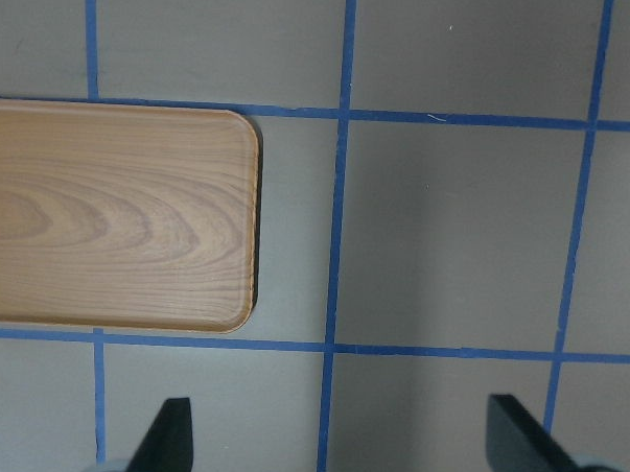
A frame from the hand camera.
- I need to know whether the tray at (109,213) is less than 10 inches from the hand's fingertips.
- no
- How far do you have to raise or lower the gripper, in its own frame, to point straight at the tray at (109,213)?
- 1.6 inches up
